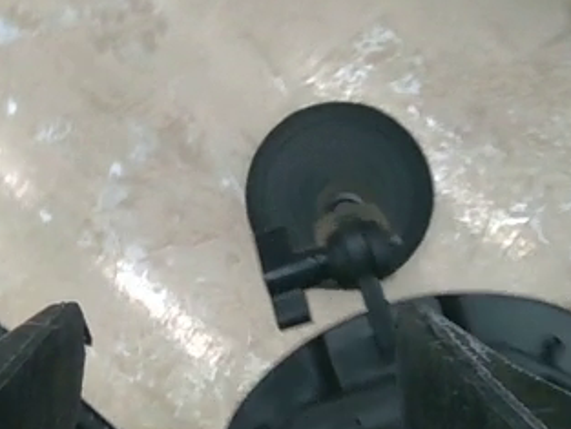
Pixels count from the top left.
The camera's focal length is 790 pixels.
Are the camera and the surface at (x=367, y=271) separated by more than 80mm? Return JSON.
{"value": true}
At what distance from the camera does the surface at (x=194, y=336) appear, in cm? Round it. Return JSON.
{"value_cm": 49}
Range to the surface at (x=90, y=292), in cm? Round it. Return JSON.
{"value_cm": 49}
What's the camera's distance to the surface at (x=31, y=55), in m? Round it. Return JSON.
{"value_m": 0.48}
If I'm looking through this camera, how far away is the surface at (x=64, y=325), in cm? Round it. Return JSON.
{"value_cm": 13}
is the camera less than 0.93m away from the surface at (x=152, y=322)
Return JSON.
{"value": true}
